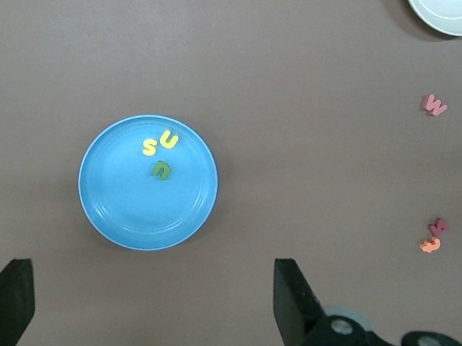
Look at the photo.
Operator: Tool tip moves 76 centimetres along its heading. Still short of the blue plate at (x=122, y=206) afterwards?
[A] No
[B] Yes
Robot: [A] No
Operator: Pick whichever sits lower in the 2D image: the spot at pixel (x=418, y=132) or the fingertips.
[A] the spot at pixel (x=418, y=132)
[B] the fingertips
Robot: [B] the fingertips
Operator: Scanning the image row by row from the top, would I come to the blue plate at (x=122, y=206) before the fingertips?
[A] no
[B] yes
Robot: [B] yes
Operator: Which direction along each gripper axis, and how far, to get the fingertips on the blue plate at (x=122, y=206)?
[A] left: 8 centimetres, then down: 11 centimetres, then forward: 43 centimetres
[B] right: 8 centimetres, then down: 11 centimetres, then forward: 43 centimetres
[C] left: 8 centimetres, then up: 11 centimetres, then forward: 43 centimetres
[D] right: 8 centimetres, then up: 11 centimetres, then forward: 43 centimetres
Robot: [A] left: 8 centimetres, then down: 11 centimetres, then forward: 43 centimetres
